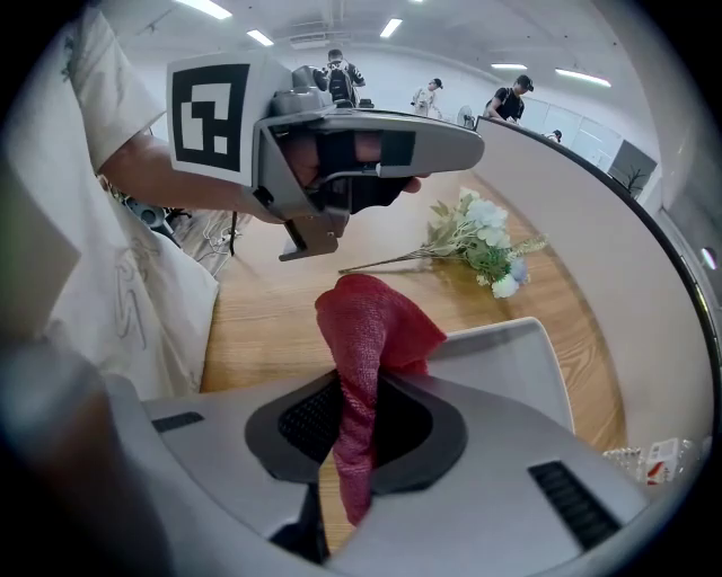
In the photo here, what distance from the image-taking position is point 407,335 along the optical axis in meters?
0.104

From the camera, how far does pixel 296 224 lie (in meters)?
0.124

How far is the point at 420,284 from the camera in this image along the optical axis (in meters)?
0.259

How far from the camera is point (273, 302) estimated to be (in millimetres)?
234

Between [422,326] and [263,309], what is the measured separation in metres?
0.222

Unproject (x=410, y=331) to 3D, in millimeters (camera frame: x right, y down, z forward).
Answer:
(30, 30, 104)

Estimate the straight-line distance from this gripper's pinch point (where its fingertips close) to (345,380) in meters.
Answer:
0.018

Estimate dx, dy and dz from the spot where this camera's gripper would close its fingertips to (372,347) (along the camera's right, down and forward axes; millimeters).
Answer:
(12, -17, -13)

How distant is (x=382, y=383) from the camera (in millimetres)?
85

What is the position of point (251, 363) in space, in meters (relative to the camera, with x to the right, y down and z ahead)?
(-0.143, 0.101, 0.183)

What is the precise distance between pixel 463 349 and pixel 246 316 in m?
0.270

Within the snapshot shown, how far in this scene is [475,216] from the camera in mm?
226

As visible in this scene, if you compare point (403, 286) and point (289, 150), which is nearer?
point (289, 150)

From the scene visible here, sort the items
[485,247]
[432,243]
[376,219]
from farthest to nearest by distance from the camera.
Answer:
[376,219] → [432,243] → [485,247]

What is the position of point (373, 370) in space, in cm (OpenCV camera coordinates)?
(0.6, 4.8, 8.9)

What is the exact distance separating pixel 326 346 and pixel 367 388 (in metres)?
0.126

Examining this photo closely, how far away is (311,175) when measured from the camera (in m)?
0.097

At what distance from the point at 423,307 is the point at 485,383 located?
13.9cm

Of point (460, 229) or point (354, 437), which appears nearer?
point (354, 437)

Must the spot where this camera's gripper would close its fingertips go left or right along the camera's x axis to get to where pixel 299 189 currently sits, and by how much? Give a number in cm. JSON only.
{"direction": "left", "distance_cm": 2.6}

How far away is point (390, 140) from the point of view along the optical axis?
0.073 metres

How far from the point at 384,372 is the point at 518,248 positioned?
0.273 metres

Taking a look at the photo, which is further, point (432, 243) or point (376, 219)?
point (376, 219)

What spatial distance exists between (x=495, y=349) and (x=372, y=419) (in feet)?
0.386

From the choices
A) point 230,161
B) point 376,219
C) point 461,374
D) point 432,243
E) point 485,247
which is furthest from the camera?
point 376,219

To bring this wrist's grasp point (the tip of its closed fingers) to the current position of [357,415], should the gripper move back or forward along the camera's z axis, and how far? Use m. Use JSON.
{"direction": "back", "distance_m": 0.025}

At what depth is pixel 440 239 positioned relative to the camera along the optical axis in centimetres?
26.6
